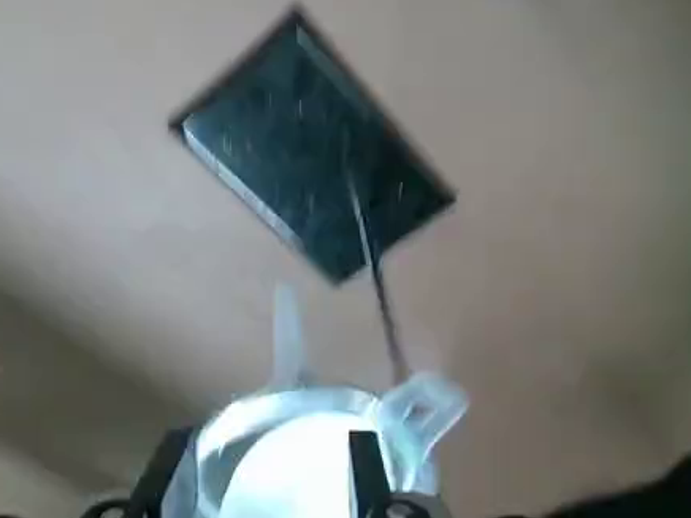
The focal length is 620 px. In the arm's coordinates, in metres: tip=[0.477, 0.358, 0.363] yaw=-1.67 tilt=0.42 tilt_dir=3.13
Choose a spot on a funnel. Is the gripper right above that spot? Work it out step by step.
Funnel: at (423, 406)
Going straight down, the gripper lands at: (279, 77)
Error right in the image ≈ 0.044 m
Error up in the image ≈ -0.012 m
Image right, in the arm's axes = (cos(yaw), sin(yaw)) = (cos(-1.67), sin(-1.67)) = (-0.099, -0.995)
Image up, in the arm's axes = (-sin(yaw), cos(yaw)) = (0.995, -0.099)
Move = error right × image right + error up × image up = 0.044 × (-0.099, -0.995) + (-0.012) × (0.995, -0.099) = (-0.016, -0.043) m
Goal = tip + move = (0.477, 0.358) + (-0.016, -0.043) = (0.461, 0.315) m
Length of the move = √((-0.016)² + (-0.043)²) = 0.046 m
Lined up (within 0.02 m)? 0.046 ≥ 0.02, so no
